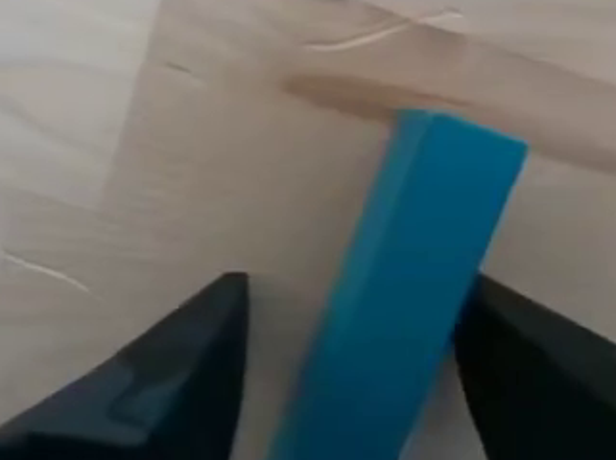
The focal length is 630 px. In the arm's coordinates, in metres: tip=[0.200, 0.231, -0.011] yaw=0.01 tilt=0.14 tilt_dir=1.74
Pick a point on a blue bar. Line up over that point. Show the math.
Blue bar: pixel (402, 309)
Where the gripper would land: (358, 296)
Error right in the picture ≈ 0.004 m
Error up in the picture ≈ 0.007 m, after correcting for the viewing angle (in raw pixels, the point is below the landing spot)
Picture right, in the arm's axes = (cos(yaw), sin(yaw)) = (cos(0.01), sin(0.01)) = (1.000, 0.010)
Picture up, in the arm's axes = (-sin(yaw), cos(yaw)) = (-0.010, 1.000)
Move = error right × picture right + error up × picture up = 0.004 × (1.000, 0.010) + 0.007 × (-0.010, 1.000) = (0.004, 0.007) m
Target = tip + move = (0.200, 0.231) + (0.004, 0.007) = (0.204, 0.238) m
Distance to move = √(0.004² + 0.007²) = 0.008 m
Lined up already (within 0.02 m)? 0.008 < 0.02, so yes
